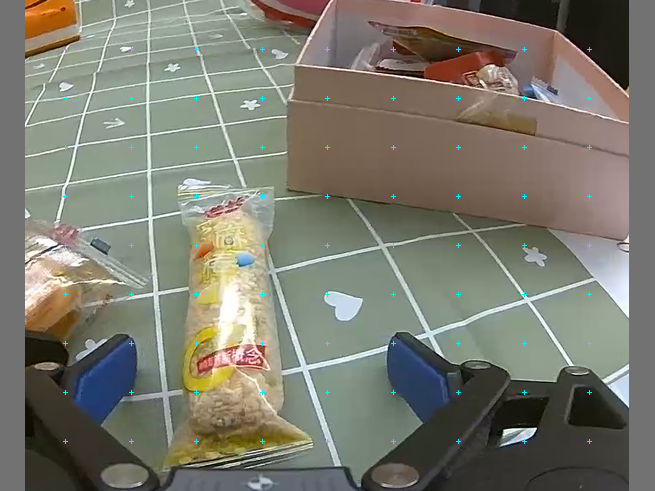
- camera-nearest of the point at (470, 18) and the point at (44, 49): point at (470, 18)
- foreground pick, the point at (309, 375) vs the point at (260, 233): point at (309, 375)
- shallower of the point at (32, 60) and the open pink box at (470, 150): open pink box at (470, 150)
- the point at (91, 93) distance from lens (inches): 13.1
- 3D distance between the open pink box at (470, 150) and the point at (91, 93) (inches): 12.0
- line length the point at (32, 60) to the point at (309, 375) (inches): 19.0
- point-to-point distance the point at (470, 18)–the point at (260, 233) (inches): 11.0
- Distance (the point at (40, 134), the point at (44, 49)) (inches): 10.0
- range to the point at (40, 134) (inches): 10.9
